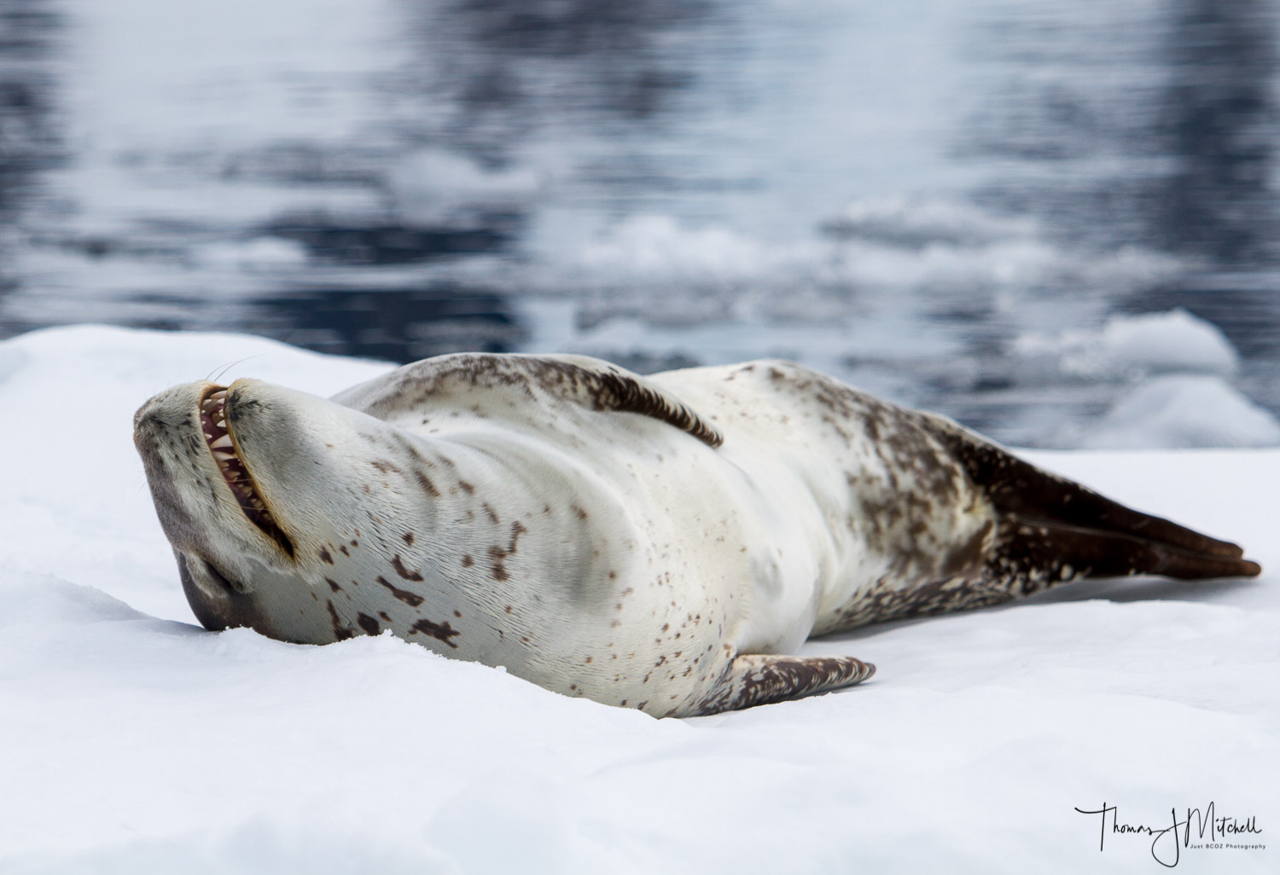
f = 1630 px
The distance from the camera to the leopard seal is 3.20 m.
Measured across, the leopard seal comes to 0.69 m.
